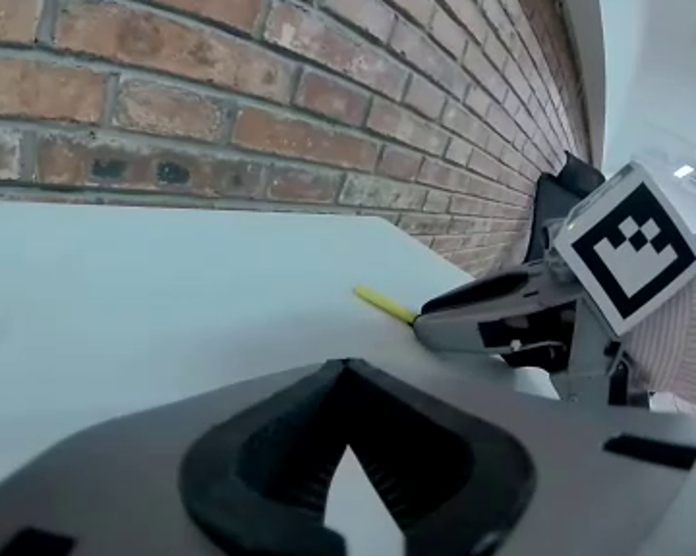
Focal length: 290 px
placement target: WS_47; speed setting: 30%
Q: Camera-to-point near x=383, y=304 range?
A: roughly 26.9 cm
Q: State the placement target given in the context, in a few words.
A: WS_47
Q: Find the depth of the spot at x=174, y=221.
A: roughly 25.6 cm
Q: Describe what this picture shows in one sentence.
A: A gripper in the foreground faces a white surface beside a brick wall, while another gripper with a black-and-white square marker holds a thin yellow object.
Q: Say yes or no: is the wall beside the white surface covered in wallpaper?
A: No, it's brick.
Q: Can you measure the point near x=383, y=304 to the spot at x=211, y=147?
A: roughly 23.2 cm
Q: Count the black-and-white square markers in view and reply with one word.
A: One
